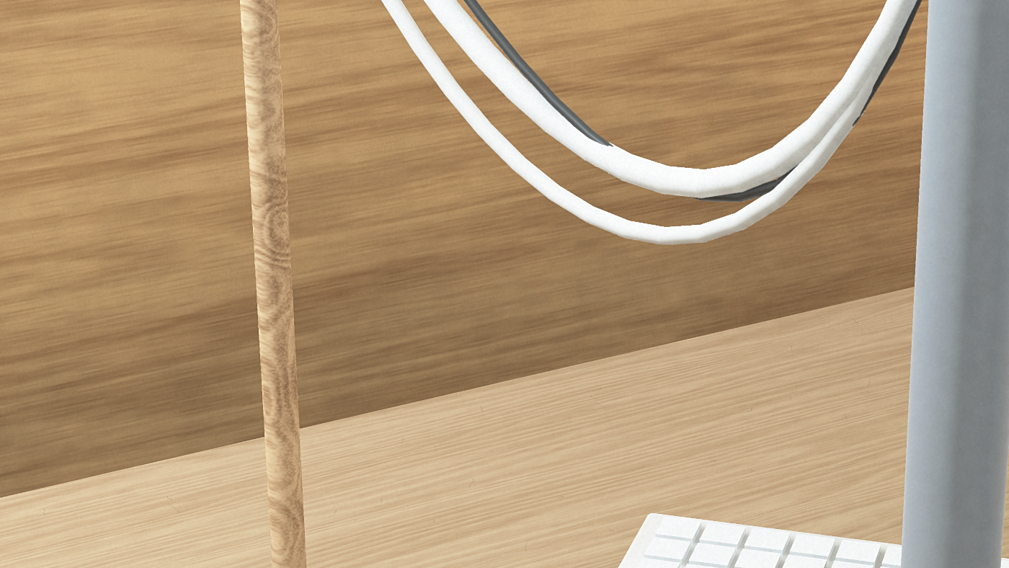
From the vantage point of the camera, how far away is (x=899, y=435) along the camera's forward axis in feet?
3.80

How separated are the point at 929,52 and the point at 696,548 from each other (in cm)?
40.6

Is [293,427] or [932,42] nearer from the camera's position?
[932,42]

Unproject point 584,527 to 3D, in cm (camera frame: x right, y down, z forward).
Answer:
(3.5, 10.6, 107.7)

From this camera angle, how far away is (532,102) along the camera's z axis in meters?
0.78

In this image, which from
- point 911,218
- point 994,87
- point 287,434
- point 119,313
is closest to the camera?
point 994,87

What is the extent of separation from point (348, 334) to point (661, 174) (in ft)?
1.86

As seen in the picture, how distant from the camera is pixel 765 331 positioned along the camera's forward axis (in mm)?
1277

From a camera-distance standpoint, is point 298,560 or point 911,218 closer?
point 298,560

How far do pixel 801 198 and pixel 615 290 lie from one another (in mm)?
127

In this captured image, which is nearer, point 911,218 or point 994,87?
point 994,87

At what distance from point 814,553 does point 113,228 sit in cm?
40.1

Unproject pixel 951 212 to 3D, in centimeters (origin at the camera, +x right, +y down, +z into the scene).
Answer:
(11.9, -1.9, 66.1)

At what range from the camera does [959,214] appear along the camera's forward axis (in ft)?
2.17

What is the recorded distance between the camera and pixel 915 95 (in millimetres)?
1427

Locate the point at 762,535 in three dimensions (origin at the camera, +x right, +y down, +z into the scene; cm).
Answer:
(10.7, 10.5, 103.1)

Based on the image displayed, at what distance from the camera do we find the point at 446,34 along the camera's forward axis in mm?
1268

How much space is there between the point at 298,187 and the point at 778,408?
269 millimetres

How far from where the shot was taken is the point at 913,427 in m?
0.69

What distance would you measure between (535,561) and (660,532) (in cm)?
5.6

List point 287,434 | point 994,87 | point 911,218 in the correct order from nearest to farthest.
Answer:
point 994,87 < point 287,434 < point 911,218

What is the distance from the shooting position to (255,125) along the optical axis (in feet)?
2.90

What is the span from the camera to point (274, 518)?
94.4 cm
